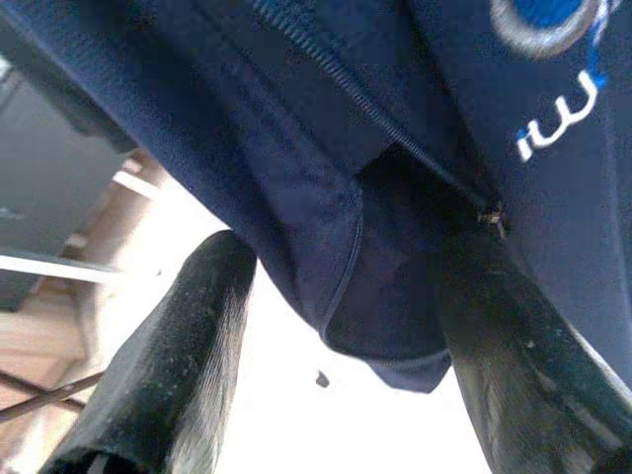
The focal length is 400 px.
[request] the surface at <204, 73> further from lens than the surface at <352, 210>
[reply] no
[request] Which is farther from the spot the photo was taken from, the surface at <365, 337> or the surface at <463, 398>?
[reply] surface at <365, 337>
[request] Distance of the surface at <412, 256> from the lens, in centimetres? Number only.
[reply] 10.4
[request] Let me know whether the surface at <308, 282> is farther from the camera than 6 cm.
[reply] yes
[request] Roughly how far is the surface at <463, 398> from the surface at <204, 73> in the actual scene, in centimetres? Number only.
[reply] 8.3
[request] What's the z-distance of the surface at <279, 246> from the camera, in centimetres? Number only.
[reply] 10.4
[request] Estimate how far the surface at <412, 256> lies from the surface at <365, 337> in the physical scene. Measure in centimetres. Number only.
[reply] 2.6
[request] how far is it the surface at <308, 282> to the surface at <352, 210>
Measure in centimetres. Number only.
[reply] 2.5
